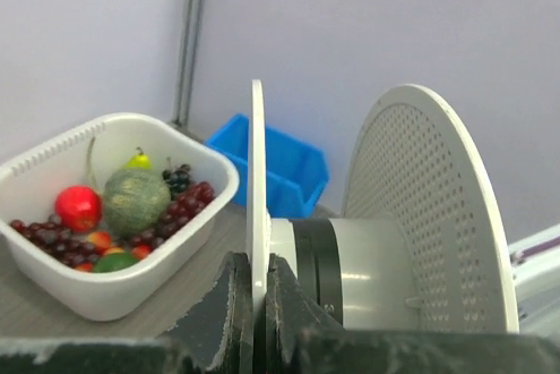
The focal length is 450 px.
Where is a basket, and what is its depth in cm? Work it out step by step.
Position in the image: (20, 190)
Endpoints: (55, 138), (176, 271)
Size in the image = sqrt((176 - 55)^2 + (271 - 138)^2) = 180 px
Real size: about 29.1 cm
Depth = focal length * real size / size in the image = 450 * 29.1 / 180 = 72.8 cm
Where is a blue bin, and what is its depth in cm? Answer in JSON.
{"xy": [296, 171], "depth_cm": 97.3}
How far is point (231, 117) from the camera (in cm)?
104.5
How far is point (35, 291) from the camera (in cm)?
68.0
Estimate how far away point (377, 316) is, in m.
0.162
